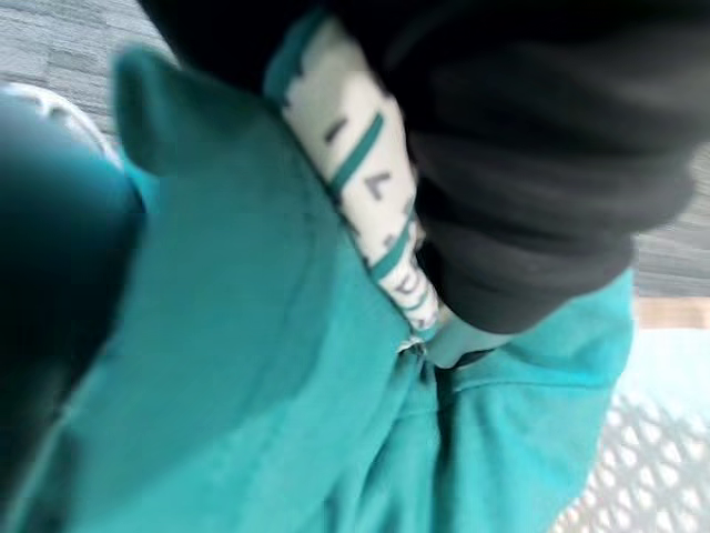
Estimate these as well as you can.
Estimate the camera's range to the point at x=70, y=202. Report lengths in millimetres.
65 mm
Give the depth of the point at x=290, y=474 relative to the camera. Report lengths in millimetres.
72 mm
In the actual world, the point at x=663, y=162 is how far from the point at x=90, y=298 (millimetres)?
104 mm
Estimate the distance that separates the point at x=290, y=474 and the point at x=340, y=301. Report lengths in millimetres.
40 mm
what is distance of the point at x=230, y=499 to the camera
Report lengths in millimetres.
63 mm
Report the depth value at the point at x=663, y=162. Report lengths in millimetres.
57 mm
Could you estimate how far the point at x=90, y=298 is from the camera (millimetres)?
62 mm
